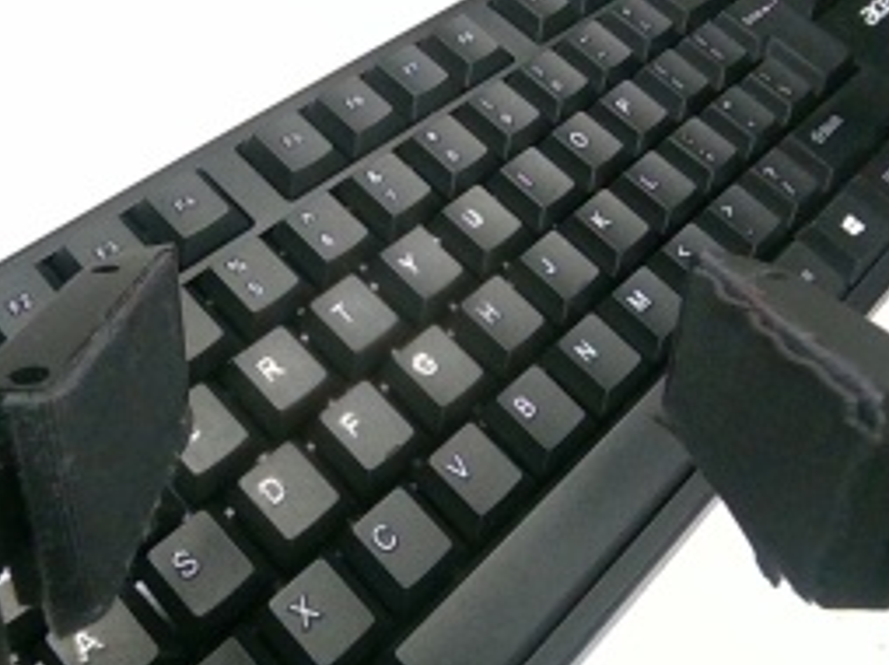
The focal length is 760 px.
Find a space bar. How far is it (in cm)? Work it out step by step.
Location: (474, 642)
Endpoints: (515, 533), (580, 597)
Size in pixels = sqrt((580 - 515)**2 + (597 - 533)**2) = 91 px
Physical size ~ 1.6 cm
Depth = focal length * physical size / size in pixels = 760 * 1.6 / 91 = 13.4 cm
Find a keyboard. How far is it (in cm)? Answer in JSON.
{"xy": [642, 110], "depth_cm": 18.7}
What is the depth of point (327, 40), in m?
0.217
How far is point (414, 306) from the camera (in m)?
0.154
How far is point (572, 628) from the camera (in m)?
0.134
